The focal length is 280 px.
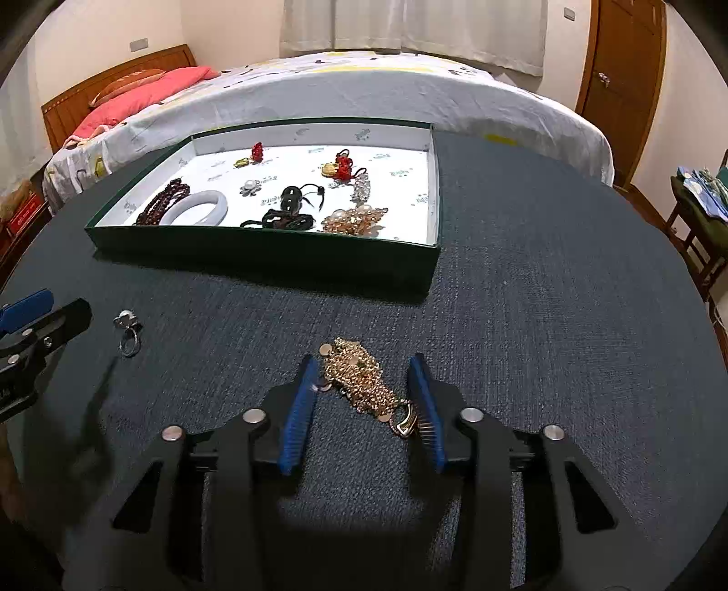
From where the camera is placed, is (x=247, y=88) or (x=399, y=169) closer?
(x=399, y=169)

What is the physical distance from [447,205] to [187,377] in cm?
22.3

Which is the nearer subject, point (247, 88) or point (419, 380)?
point (419, 380)

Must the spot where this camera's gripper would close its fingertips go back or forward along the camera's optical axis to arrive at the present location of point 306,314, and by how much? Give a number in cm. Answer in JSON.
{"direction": "forward", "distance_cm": 1.9}

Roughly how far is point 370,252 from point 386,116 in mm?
405

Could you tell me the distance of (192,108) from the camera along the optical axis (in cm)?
44.5

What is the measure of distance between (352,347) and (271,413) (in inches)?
2.36

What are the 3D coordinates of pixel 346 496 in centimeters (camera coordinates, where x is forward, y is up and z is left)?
(9.1, -8.2, 0.7)

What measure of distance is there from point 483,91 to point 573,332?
43.9 cm

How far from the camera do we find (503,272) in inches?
6.65

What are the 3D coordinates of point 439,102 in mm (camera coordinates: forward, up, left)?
(388, 328, -130)

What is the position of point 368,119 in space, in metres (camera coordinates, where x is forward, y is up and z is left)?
(0.264, 0.190, -0.004)

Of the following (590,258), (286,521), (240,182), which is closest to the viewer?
(286,521)

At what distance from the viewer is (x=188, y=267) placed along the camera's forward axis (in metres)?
0.174

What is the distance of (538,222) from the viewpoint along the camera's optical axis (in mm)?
210

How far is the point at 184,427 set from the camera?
105mm

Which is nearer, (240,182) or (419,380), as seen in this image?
(419,380)

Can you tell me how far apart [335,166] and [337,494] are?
0.249 m

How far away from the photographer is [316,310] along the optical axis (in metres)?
0.150

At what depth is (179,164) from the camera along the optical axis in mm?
293

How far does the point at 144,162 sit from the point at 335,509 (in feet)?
2.170

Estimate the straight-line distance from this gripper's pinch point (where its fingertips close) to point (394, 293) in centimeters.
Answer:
4.8

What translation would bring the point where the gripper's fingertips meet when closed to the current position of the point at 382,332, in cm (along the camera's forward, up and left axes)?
(1.2, 1.7, -0.8)

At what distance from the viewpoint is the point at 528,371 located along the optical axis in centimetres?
12.4

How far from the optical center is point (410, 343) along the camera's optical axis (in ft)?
0.451

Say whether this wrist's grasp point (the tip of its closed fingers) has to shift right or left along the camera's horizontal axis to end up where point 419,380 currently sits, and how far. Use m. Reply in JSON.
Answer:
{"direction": "right", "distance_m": 0.019}

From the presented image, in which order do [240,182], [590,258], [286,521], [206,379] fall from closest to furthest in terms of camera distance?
[286,521] → [206,379] → [590,258] → [240,182]
